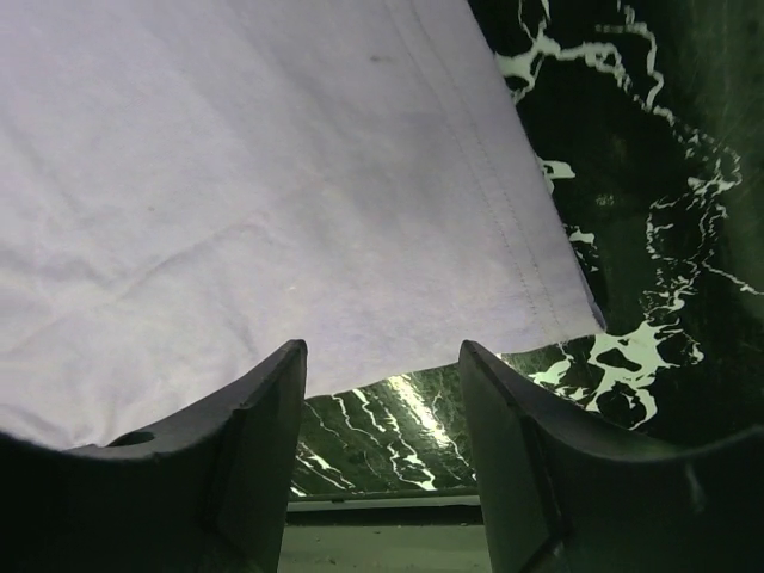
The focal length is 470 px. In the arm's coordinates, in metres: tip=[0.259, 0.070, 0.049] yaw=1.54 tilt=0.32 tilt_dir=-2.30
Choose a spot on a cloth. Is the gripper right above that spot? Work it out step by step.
Cloth: pixel (240, 178)
Where the gripper would land: (409, 273)
Gap right in the picture: about -0.064 m
Gap up in the picture: about 0.034 m
Picture right, in the arm's axes = (cos(yaw), sin(yaw)) = (cos(1.54), sin(1.54)) = (0.031, 1.000)
Picture up, in the arm's axes = (-sin(yaw), cos(yaw)) = (-1.000, 0.031)
Move = gap right * picture right + gap up * picture up = -0.064 * (0.031, 1.000) + 0.034 * (-1.000, 0.031) = (-0.036, -0.063) m
Goal = tip + move = (0.259, 0.070) + (-0.036, -0.063) = (0.223, 0.007) m
Distance to move = sqrt((-0.036)^2 + (-0.063)^2) = 0.073 m
Lined up (within 0.02 m)? 0.073 >= 0.02, so no
